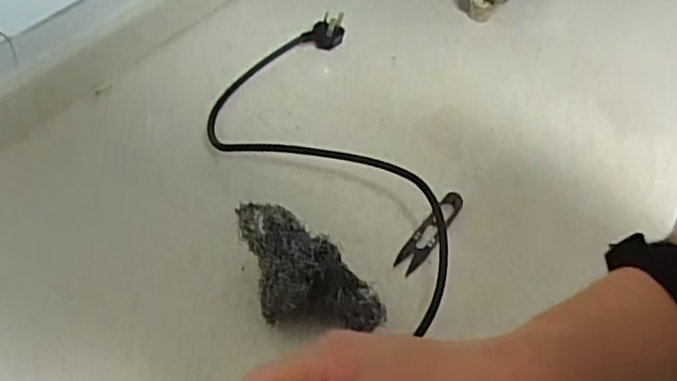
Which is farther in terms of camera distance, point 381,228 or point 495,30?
point 495,30

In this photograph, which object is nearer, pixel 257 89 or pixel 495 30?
pixel 257 89

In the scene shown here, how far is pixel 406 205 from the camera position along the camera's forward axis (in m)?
0.593

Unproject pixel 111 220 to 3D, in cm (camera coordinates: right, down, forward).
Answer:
(-19.2, 2.6, 56.9)

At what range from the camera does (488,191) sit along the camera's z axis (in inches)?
24.62

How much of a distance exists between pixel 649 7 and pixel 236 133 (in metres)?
0.670

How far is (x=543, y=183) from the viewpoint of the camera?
0.651m

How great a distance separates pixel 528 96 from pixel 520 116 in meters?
0.048

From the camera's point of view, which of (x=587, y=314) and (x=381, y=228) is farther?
(x=381, y=228)

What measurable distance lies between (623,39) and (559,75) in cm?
21.1

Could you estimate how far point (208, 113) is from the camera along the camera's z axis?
650 mm

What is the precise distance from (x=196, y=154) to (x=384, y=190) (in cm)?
17.4

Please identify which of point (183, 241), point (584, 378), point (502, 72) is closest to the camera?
point (584, 378)

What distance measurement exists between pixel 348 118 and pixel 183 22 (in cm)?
19.8

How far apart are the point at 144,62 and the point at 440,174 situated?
0.311 m

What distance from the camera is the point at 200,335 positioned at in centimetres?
49.4

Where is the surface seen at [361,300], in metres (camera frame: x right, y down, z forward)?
(0.017, 0.082, 0.502)

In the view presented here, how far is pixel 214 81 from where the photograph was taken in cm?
67.1

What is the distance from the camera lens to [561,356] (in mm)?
271

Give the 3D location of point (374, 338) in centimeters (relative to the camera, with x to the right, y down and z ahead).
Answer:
(1.6, 6.5, 29.3)

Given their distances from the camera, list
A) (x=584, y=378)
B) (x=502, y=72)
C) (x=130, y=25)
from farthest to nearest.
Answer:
(x=502, y=72) → (x=130, y=25) → (x=584, y=378)

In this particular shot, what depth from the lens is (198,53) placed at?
68.0 cm

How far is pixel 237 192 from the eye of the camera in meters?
0.581
